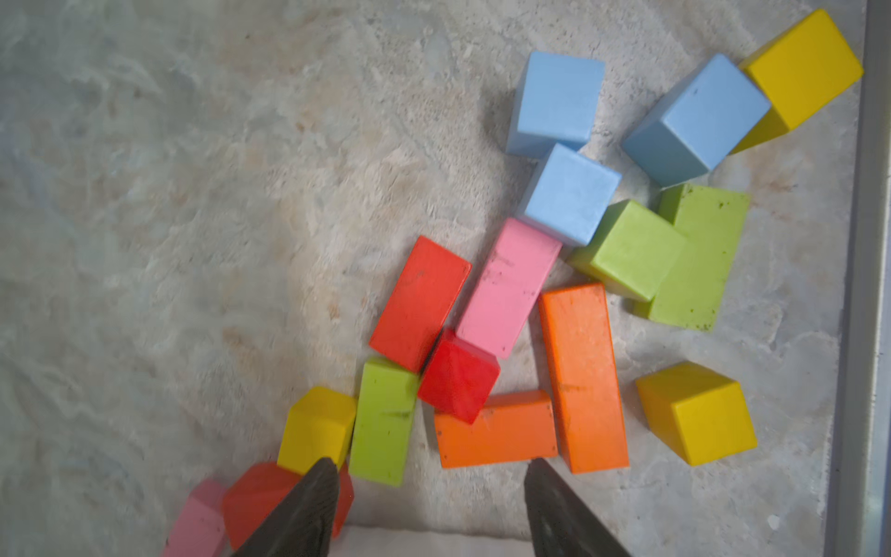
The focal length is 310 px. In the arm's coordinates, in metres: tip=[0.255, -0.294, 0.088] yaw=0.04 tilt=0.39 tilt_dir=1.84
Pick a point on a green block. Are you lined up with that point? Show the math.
Green block: pixel (388, 391)
Going straight down, the gripper lands at: (443, 399)
Error right in the picture ≈ -0.029 m
Error up in the picture ≈ -0.003 m
Picture right, in the arm's axes = (cos(yaw), sin(yaw)) = (cos(0.04), sin(0.04)) = (0.999, 0.040)
Picture up, in the arm's axes = (-sin(yaw), cos(yaw)) = (-0.040, 0.999)
Move = error right * picture right + error up * picture up = -0.029 * (0.999, 0.040) + (-0.003) * (-0.040, 0.999) = (-0.029, -0.004) m
New position = tip + move = (0.255, -0.294) + (-0.029, -0.004) = (0.226, -0.298) m
Length of the move = sqrt((-0.029)^2 + (-0.004)^2) = 0.029 m
Lined up (within 0.02 m)? 0.029 >= 0.02, so no
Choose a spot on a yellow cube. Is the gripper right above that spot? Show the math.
Yellow cube: pixel (694, 403)
Going straight down, the gripper lands at: (443, 399)
Error right in the picture ≈ 0.109 m
Error up in the picture ≈ 0.002 m
Picture right, in the arm's axes = (cos(yaw), sin(yaw)) = (cos(0.04), sin(0.04)) = (0.999, 0.040)
Picture up, in the arm's axes = (-sin(yaw), cos(yaw)) = (-0.040, 0.999)
Move = error right * picture right + error up * picture up = 0.109 * (0.999, 0.040) + 0.002 * (-0.040, 0.999) = (0.109, 0.006) m
New position = tip + move = (0.255, -0.294) + (0.109, 0.006) = (0.364, -0.288) m
Length of the move = sqrt(0.109^2 + 0.006^2) = 0.109 m
Lined up (within 0.02 m)? 0.109 >= 0.02, so no
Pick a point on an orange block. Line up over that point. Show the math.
Orange block: pixel (573, 308)
Going straight down, the gripper lands at: (443, 399)
Error right in the picture ≈ 0.062 m
Error up in the picture ≈ 0.038 m
Picture right, in the arm's axes = (cos(yaw), sin(yaw)) = (cos(0.04), sin(0.04)) = (0.999, 0.040)
Picture up, in the arm's axes = (-sin(yaw), cos(yaw)) = (-0.040, 0.999)
Move = error right * picture right + error up * picture up = 0.062 * (0.999, 0.040) + 0.038 * (-0.040, 0.999) = (0.060, 0.040) m
New position = tip + move = (0.255, -0.294) + (0.060, 0.040) = (0.315, -0.254) m
Length of the move = sqrt(0.060^2 + 0.040^2) = 0.072 m
Already lined up (within 0.02 m)? 0.072 >= 0.02, so no
